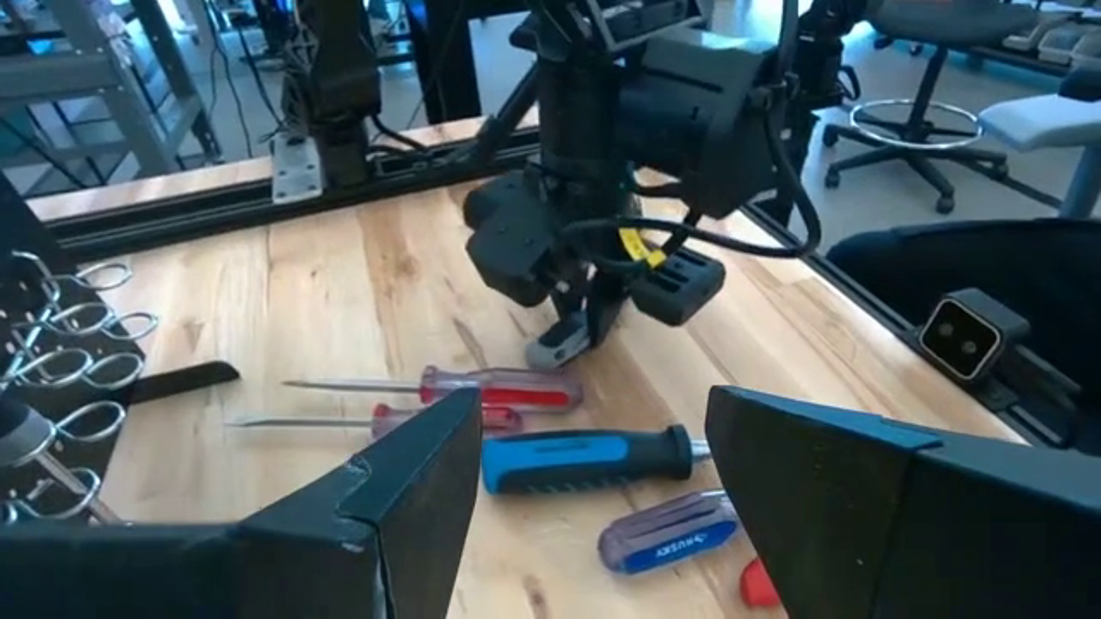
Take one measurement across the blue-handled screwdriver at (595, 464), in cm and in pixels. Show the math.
Actual size ≈ 3.2 cm
Edge pixels: (593, 431), (597, 487)
Apparent size = sqrt((597 - 593)^2 + (487 - 431)^2) = 56 px
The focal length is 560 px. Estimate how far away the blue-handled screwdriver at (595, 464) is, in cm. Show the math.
Depth = focal length * actual size / apparent size = 560 * 3.2 / 56 = 32.0 cm
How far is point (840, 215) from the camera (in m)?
2.013
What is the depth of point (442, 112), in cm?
113.7
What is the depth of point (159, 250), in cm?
56.0
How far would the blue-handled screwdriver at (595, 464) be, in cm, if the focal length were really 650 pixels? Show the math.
Depth = focal length * actual size / apparent size = 650 * 3.2 / 56 = 37.1 cm
